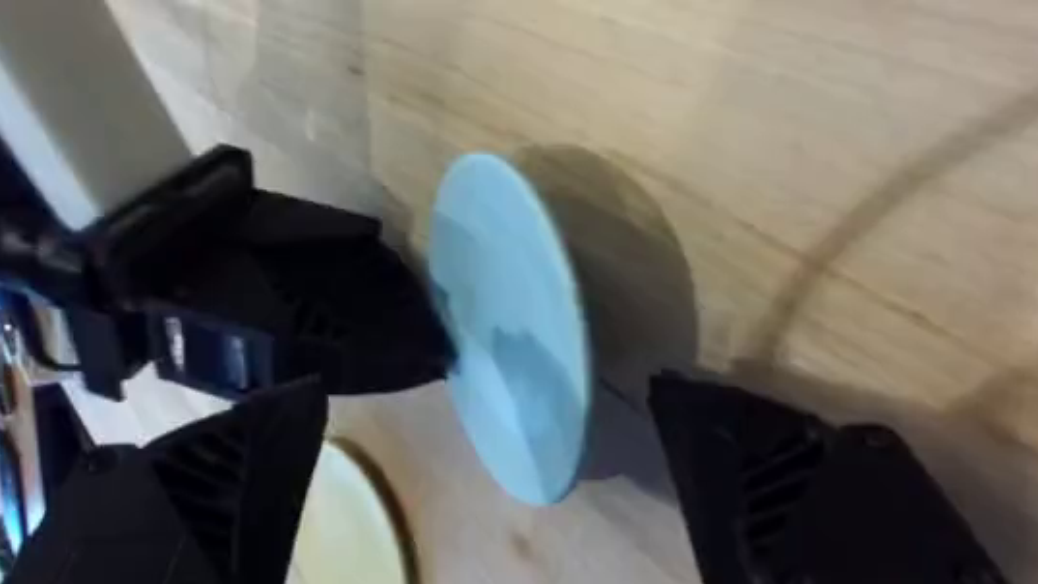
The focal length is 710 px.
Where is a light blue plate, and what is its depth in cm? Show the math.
Position in the image: (499, 262)
Endpoints: (481, 154), (545, 503)
Size in the image = sqrt((545 - 481)^2 + (503 - 154)^2) = 355 px
True size ≈ 10.8 cm
Distance from the camera = focal length * true size / size in the image = 710 * 10.8 / 355 = 21.6 cm
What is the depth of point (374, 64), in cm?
29.1
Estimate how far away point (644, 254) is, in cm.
21.1
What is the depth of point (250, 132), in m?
0.378
